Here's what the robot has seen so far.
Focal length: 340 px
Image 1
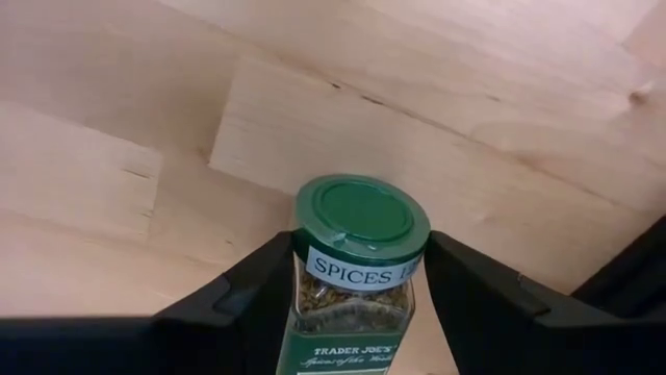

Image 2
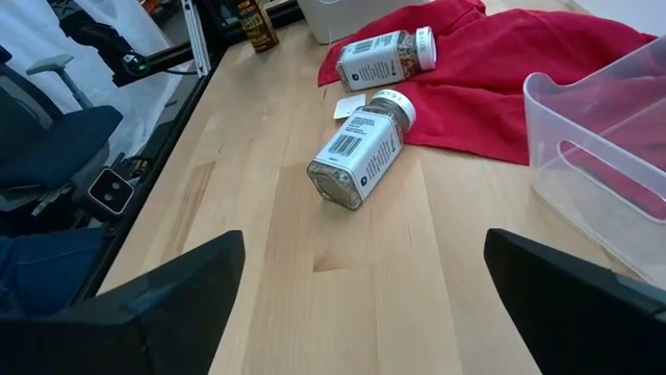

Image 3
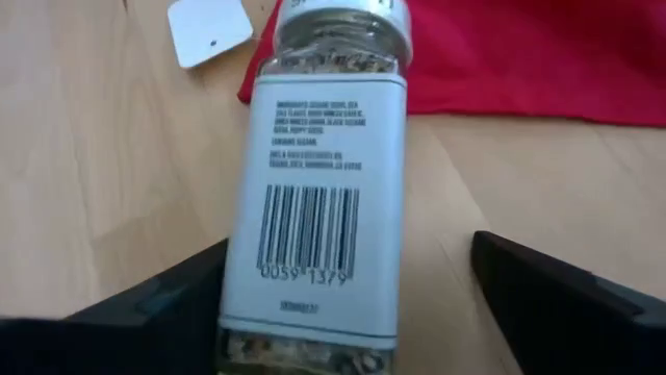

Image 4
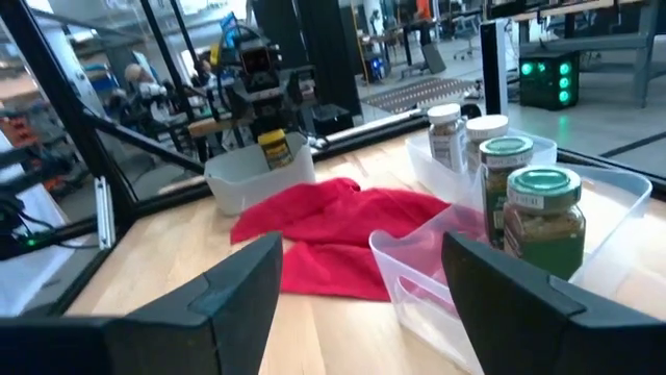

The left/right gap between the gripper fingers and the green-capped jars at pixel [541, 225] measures thirteen centimetres to the right.
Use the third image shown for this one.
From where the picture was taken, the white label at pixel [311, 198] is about eight centimetres away.
